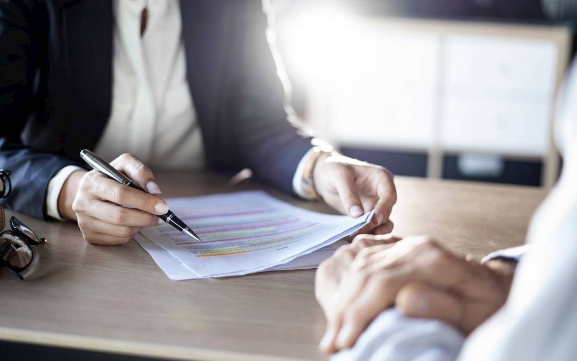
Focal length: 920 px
depth from camera for the white paper document near (244, 236)
847 mm.
How far off is the wristwatch near (311, 171) from whoever took this picture?
1004 mm.
Find the distance between the silver pen near (128, 182) and the wristwatch near (311, 171).
239 mm.
What's the difference between how far point (297, 161) is and how far the silver pen near (128, 182) is from the camera?
209 mm.
